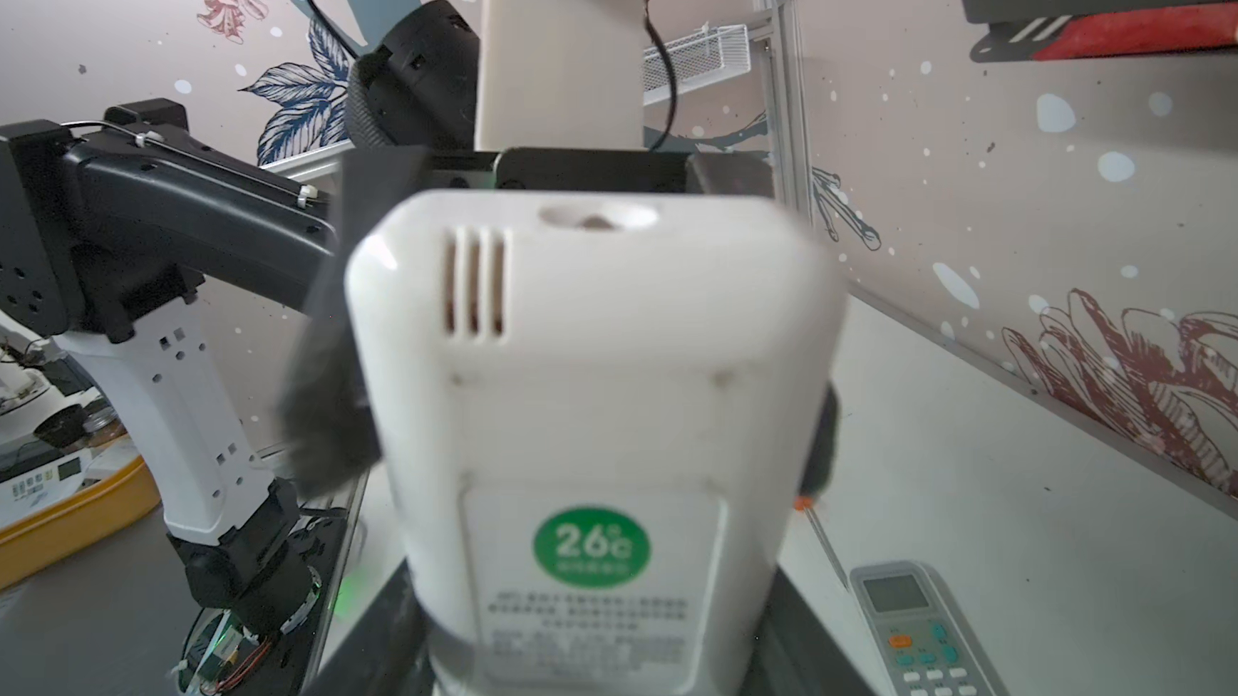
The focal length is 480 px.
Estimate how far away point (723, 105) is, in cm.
73.6
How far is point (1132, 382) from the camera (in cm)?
41.4
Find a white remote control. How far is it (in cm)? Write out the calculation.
Location: (936, 672)
Endpoints: (884, 663), (961, 625)
Span in pixels = sqrt((961 - 884)^2 + (663 - 625)^2) = 86 px
Real span: about 5.7 cm
Depth = focal length * real span / span in pixels = 480 * 5.7 / 86 = 31.8 cm
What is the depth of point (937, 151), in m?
0.536
